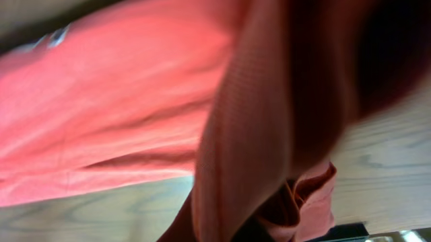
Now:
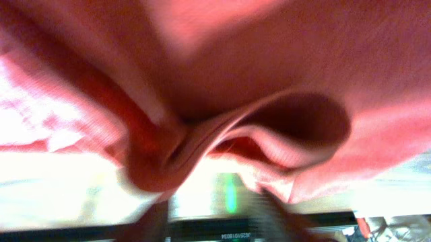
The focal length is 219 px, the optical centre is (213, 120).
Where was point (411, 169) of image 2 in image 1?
[360, 164]
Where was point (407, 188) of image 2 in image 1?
[382, 186]
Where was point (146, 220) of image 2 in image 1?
on the gripper
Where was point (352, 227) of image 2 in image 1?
[366, 239]
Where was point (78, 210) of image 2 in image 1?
[125, 229]
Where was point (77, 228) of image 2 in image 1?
out of view
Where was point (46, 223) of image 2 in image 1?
out of view
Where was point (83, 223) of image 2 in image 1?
out of view
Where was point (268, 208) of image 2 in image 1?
on the gripper
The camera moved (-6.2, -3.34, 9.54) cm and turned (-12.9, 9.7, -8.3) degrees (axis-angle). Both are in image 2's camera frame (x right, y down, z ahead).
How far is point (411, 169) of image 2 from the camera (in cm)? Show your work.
Match in image 1: (360, 164)
Lens distortion: small
Corrected for the turn = (360, 164) rotated by (12.9, -9.7, 8.3) degrees = (305, 128)
Shift in x = 305 - 411 = -106 px
Pixels from centre = 305 - 213 = 92 px
Depth = (focal length · move right - pixels from centre · move ahead) / shift = (219 · (-6.2) - 92 · 9.54) / (-106) = (-1357.8 - 877.68) / (-106) = -2235.48 / (-106) = 21.1 cm
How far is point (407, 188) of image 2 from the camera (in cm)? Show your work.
Match in image 1: (382, 186)
Lens distortion: small
Corrected for the turn = (382, 186) rotated by (12.9, -9.7, 8.3) degrees = (317, 149)
Shift in x = 317 - 407 = -90 px
Pixels from centre = 317 - 213 = 104 px
Depth = (focal length · move right - pixels from centre · move ahead) / shift = (219 · (-6.2) - 104 · 9.54) / (-90) = (-1357.8 - 992.16) / (-90) = -2349.96 / (-90) = 26.1 cm
